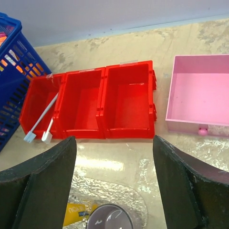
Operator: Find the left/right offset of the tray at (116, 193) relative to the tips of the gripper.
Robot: Measured sideways from the fingers, the position of the tray at (116, 193) is 0.4 cm to the right.
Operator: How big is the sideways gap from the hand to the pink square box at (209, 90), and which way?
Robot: The left/right gap between the gripper fingers and the pink square box at (209, 90) measures 22.8 cm to the right.
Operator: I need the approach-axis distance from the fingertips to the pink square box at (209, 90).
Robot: Only counting the approach direction, the pink square box at (209, 90) is forward of the fingertip plane by 25.6 cm.
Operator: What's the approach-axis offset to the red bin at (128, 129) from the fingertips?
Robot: Depth-wise, along the approach, the red bin at (128, 129) lies in front of the fingers by 17.5 cm.
